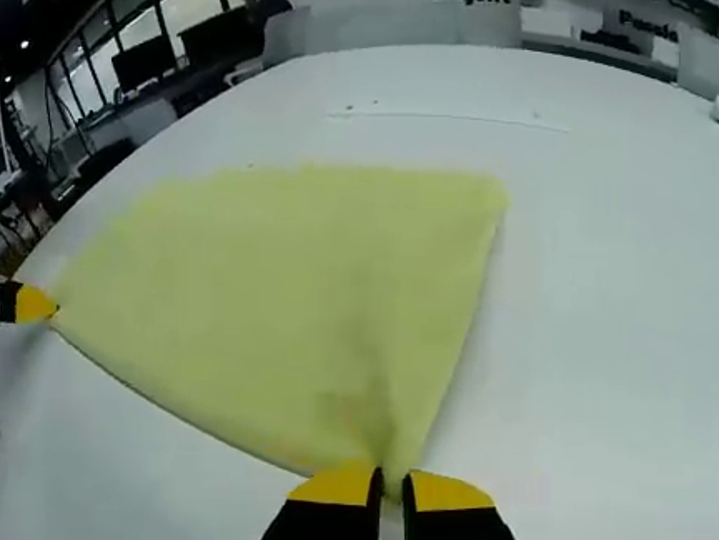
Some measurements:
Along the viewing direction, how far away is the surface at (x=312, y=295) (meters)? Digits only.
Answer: 0.180
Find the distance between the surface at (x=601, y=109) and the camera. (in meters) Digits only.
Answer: 0.362
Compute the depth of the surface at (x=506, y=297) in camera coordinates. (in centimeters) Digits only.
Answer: 16.8
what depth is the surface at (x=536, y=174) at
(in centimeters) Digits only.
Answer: 24.9
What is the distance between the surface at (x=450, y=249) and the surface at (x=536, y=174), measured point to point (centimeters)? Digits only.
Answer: 13.1
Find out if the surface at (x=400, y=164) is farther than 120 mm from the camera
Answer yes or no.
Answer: Yes.
